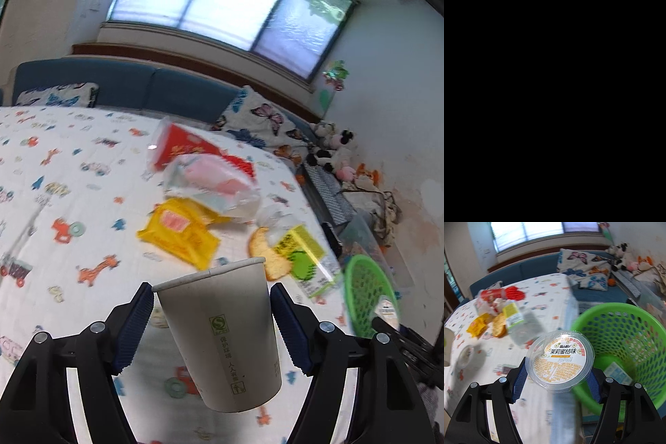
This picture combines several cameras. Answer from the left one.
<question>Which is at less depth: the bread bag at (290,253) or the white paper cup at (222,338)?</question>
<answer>white paper cup</answer>
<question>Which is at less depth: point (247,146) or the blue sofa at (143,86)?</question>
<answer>point (247,146)</answer>
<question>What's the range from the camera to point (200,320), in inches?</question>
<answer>3.6</answer>
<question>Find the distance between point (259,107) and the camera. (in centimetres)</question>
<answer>106.6</answer>
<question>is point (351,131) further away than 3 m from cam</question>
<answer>No.</answer>
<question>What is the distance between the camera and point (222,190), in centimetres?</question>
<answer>25.9</answer>
